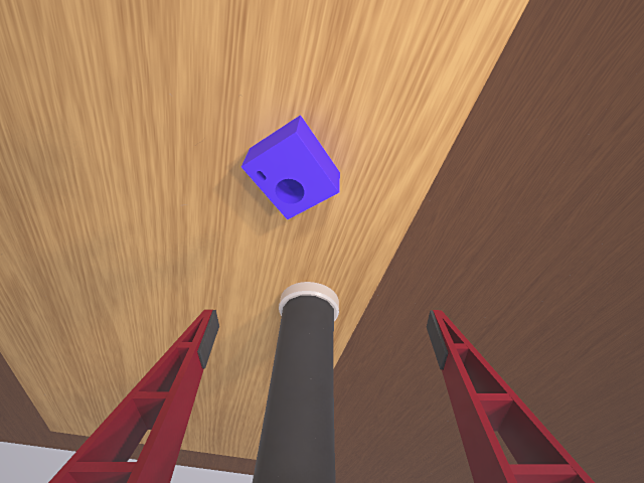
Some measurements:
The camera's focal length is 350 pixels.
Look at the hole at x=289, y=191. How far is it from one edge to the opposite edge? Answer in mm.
30
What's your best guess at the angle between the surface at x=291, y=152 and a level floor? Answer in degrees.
0
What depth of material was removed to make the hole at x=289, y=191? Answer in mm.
30
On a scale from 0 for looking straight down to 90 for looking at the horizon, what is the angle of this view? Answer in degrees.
40
